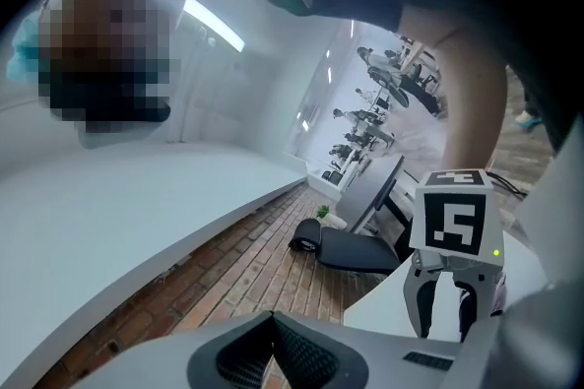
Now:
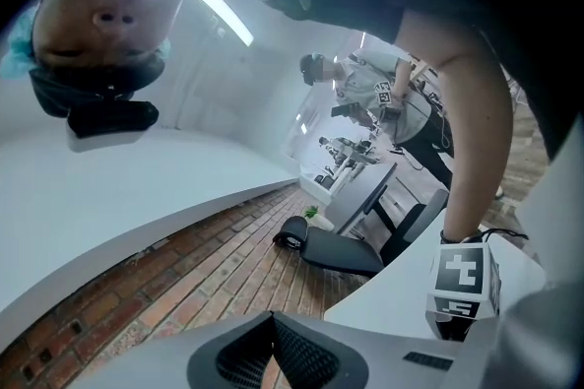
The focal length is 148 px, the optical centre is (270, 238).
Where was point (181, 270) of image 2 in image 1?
[206, 283]
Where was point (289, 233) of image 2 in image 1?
[303, 238]
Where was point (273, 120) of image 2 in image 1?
[274, 122]
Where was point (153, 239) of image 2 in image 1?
[177, 258]
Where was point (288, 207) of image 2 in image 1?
[299, 208]
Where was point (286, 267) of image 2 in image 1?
[303, 271]
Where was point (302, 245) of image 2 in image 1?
[317, 248]
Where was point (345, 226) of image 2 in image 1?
[357, 223]
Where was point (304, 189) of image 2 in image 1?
[313, 187]
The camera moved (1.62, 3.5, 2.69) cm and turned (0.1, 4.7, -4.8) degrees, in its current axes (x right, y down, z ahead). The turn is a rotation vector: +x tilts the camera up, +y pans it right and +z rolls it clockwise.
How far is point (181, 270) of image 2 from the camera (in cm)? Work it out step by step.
Match in image 1: (206, 283)
Lens distortion: too large to triangulate
Estimated depth ≈ 44.1 cm
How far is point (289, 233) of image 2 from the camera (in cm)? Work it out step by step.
Match in image 1: (303, 238)
Lens distortion: small
Without the rotation = (303, 238) rotated by (-0.1, -4.7, 4.8) degrees = (290, 240)
Shift in y = 240 - 233 = 7 px, too small to triangulate
Estimated depth ≈ 68.3 cm
